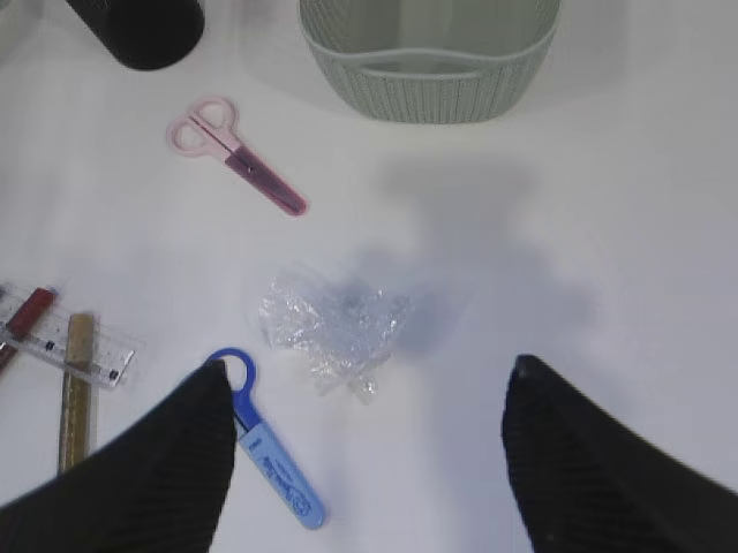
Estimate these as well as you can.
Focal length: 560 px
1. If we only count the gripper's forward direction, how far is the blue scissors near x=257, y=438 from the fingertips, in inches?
6.5 inches
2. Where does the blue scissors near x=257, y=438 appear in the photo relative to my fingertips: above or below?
below
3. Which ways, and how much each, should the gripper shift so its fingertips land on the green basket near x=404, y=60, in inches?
right: 1.0 inches; up: 1.7 inches; forward: 8.6 inches
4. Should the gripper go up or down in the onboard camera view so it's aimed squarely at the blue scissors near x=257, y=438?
down
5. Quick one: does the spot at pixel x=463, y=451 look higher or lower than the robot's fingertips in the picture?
lower
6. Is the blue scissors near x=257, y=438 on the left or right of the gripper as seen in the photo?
left
